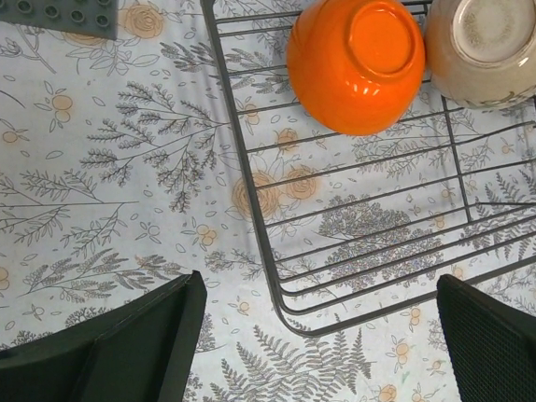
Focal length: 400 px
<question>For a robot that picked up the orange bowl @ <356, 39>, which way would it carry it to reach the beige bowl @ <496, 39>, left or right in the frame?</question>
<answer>right</answer>
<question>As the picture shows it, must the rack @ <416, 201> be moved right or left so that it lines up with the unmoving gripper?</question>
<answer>left</answer>
